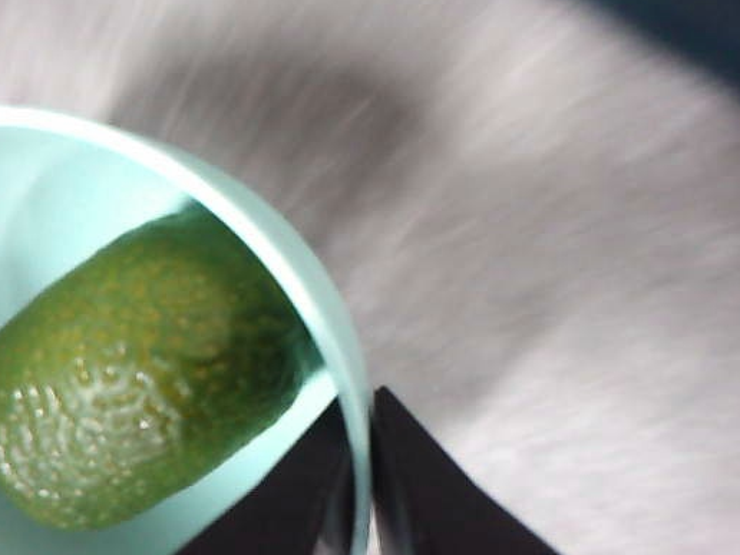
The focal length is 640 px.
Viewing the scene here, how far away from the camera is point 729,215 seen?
144 millimetres

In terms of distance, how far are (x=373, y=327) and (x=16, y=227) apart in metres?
0.086

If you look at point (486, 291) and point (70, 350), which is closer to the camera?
point (70, 350)

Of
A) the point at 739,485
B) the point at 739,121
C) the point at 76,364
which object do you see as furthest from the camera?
the point at 739,485

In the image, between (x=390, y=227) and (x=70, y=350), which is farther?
(x=390, y=227)

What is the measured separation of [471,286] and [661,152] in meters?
0.051

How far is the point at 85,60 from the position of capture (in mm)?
157

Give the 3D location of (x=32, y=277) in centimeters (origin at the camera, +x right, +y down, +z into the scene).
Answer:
(-7.9, 0.0, 15.0)

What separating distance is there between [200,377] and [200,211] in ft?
0.115

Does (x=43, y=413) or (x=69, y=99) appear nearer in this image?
(x=43, y=413)

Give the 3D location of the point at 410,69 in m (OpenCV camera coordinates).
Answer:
(0.009, -0.047, 0.146)

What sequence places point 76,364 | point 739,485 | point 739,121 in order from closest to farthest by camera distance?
1. point 76,364
2. point 739,121
3. point 739,485

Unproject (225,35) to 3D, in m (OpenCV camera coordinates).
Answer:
(-0.034, -0.057, 0.150)

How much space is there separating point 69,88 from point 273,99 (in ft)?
0.173

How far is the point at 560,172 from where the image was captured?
147mm

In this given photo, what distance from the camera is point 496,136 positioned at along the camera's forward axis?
0.147 meters

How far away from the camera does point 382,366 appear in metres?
0.166

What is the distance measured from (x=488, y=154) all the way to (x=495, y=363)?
0.052 metres

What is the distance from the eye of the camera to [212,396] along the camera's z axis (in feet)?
0.372

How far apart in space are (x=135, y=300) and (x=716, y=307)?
4.93 inches

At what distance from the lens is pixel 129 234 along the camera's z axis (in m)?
0.123

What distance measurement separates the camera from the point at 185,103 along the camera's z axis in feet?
0.513

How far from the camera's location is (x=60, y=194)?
0.142 meters
